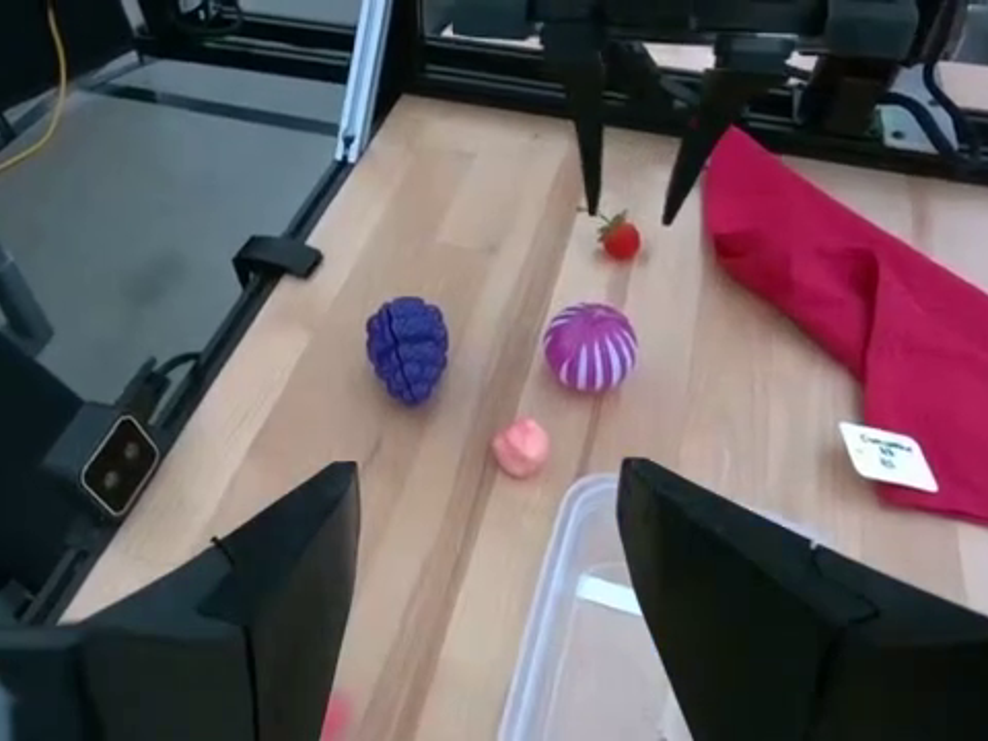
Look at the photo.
I'd like to know which is nearer the camera: the striped purple-pink toy fruit near [591, 346] or the small strawberry.
a) the small strawberry b) the striped purple-pink toy fruit

b)

Please check if the striped purple-pink toy fruit near [591, 346]'s width goes beyond 30 mm.
a) Yes b) No

a)

